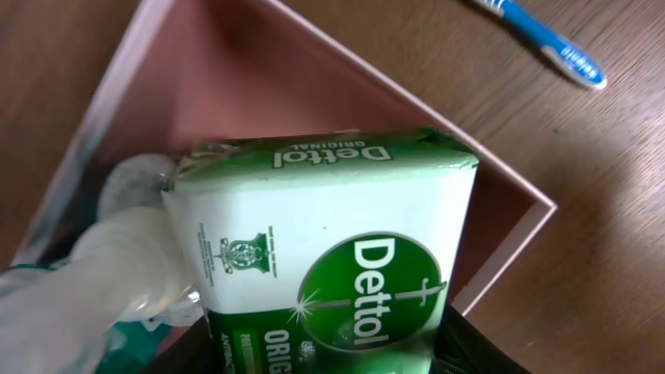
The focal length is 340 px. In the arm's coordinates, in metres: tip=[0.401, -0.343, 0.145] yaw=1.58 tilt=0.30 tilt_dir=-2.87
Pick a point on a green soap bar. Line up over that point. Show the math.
Green soap bar: pixel (334, 259)
Going straight down, the gripper lands at: (330, 307)
Gap right in the image: about 0.003 m
Gap up in the image: about 0.026 m
Image right, in the arm's axes = (cos(yaw), sin(yaw)) = (cos(1.58), sin(1.58)) = (-0.009, 1.000)
Image up, in the arm's axes = (-sin(yaw), cos(yaw)) = (-1.000, -0.009)
Move = gap right * image right + gap up * image up = 0.003 * (-0.009, 1.000) + 0.026 * (-1.000, -0.009) = (-0.026, 0.003) m
Goal = tip + move = (0.401, -0.343) + (-0.026, 0.003) = (0.375, -0.340) m
Distance to move = sqrt((-0.026)^2 + 0.003^2) = 0.026 m
Lined up to begin with (within 0.02 m)? 0.026 >= 0.02, so no
